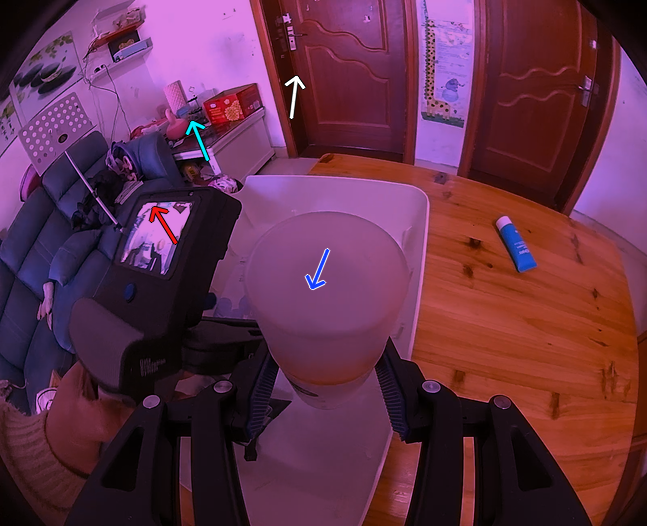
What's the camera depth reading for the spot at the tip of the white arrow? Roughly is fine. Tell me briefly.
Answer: 130 cm from the camera.
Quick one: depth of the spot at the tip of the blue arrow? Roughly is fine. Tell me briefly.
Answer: 6 cm or so.
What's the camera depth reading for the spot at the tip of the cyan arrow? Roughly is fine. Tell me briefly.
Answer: It's 145 cm away.
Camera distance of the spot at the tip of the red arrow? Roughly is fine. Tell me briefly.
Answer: Looks like 12 cm.
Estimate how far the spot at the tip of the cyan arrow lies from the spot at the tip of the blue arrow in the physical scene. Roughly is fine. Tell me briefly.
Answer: It comes to 211 cm.
